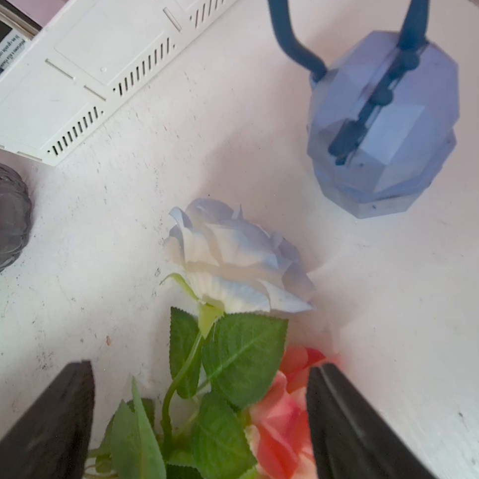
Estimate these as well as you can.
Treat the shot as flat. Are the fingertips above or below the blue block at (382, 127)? below
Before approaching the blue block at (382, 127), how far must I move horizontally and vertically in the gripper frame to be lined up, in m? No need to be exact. 0.06 m right, 0.06 m up
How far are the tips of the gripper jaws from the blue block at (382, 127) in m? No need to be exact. ~0.09 m
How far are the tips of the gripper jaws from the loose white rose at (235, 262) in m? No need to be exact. ~0.08 m
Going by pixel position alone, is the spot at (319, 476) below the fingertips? yes
